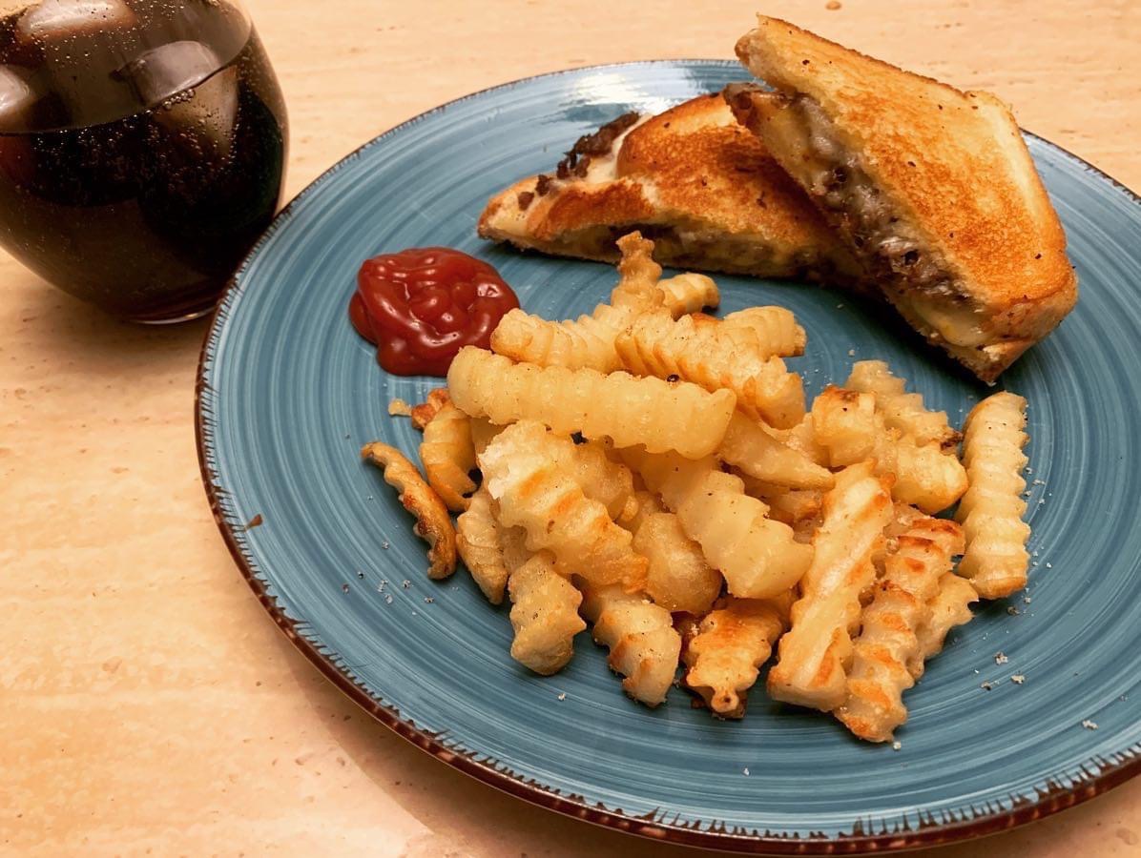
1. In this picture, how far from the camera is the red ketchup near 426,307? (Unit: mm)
412 millimetres
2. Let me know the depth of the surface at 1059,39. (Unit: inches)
22.7 inches
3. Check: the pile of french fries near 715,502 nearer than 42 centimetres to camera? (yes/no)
yes
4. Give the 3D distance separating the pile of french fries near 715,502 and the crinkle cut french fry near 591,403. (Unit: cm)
3.6 centimetres
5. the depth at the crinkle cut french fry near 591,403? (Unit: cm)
33.1 centimetres
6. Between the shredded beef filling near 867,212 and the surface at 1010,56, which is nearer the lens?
the shredded beef filling near 867,212
